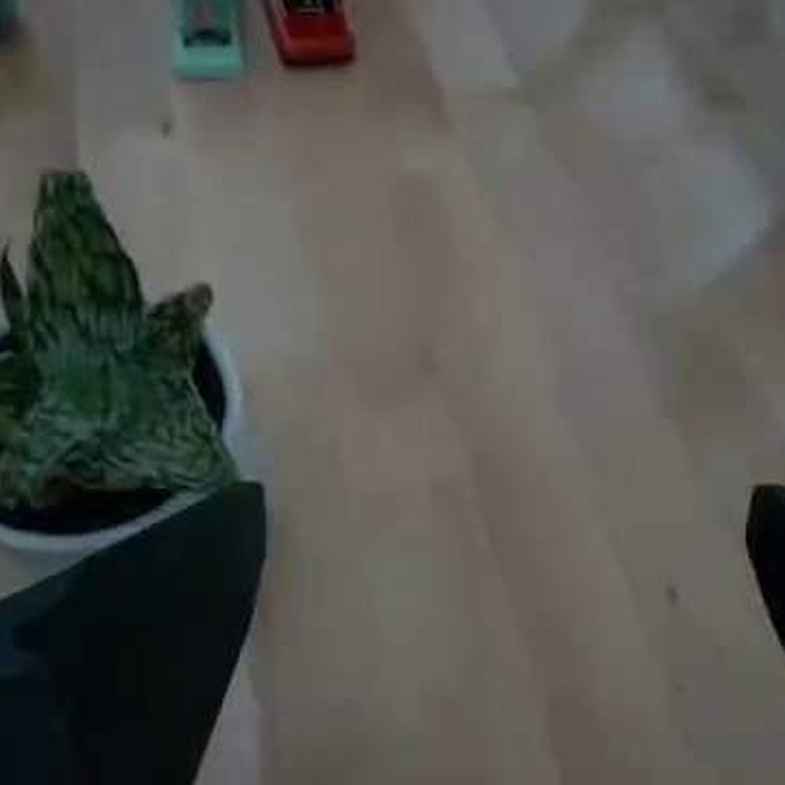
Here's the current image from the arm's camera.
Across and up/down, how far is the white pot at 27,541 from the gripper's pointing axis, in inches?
4.1 in left, 1.2 in down
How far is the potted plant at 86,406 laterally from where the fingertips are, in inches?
3.4 in left
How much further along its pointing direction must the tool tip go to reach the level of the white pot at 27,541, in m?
0.041 m
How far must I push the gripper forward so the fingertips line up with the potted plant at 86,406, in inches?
1.9 in
